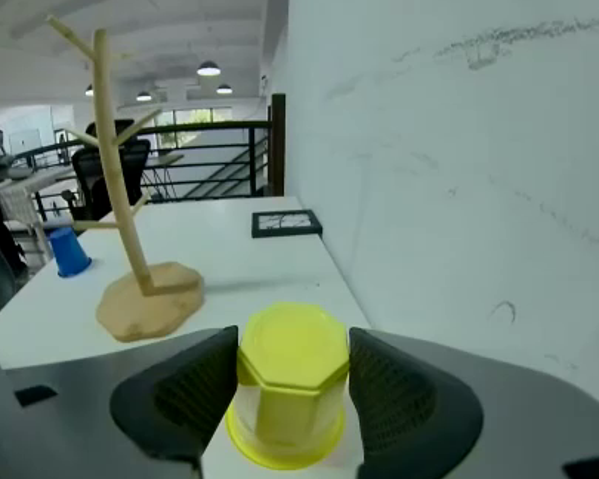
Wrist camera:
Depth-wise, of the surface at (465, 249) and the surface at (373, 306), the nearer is the surface at (465, 249).
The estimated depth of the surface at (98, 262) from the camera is 351 mm.
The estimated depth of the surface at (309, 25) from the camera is 444 mm.
